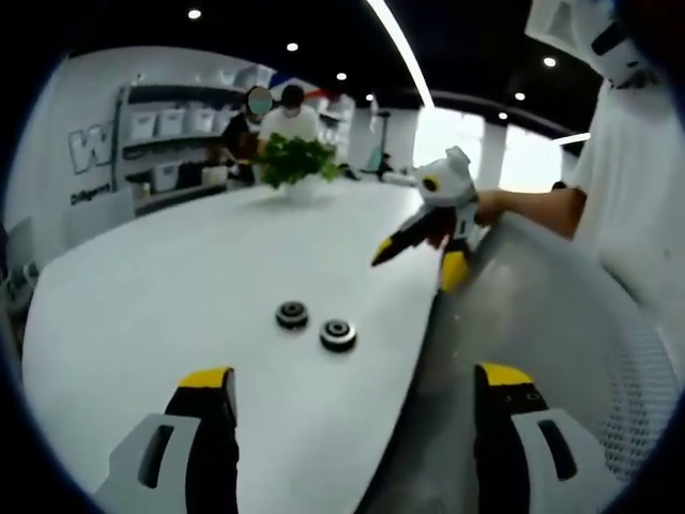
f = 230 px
I'd like to know which is nearer the camera: the spot at pixel (399, 281) or the spot at pixel (395, 300).
Answer:
In this photo, of the spot at pixel (399, 281) and the spot at pixel (395, 300), the one closer to the camera is the spot at pixel (395, 300).
Tell me the distance between the camera and the spot at pixel (501, 107). Give it in centimeters.
Answer:
The distance from the camera to the spot at pixel (501, 107) is 292 cm.
Find the depth of the spot at pixel (470, 115). Give it in centimeters.
Answer:
The estimated depth of the spot at pixel (470, 115) from the camera is 379 cm.
camera to the spot at pixel (229, 226) distance pls
Give it in centimeters.
Answer:
Along the camera's viewing axis, the spot at pixel (229, 226) is 62 cm out.
Could you estimate how far the spot at pixel (500, 135) is from the camera? Give it in centimeters.
Answer:
Seen from the camera, the spot at pixel (500, 135) lies at a depth of 366 cm.
how far away is the spot at pixel (229, 226) from the spot at pixel (500, 135)
Give it in centimeters.
Answer:
The distance from the spot at pixel (500, 135) to the spot at pixel (229, 226) is 550 cm.
